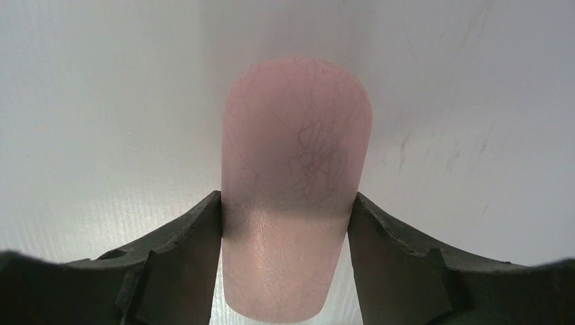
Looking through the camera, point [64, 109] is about 14.7 centimetres away.
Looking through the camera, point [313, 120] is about 11.3 centimetres away.
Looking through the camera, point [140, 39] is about 13.6 centimetres away.
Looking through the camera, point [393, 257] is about 7.0 centimetres away.
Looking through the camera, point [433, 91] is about 15.8 centimetres away.
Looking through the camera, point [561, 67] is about 15.8 centimetres away.
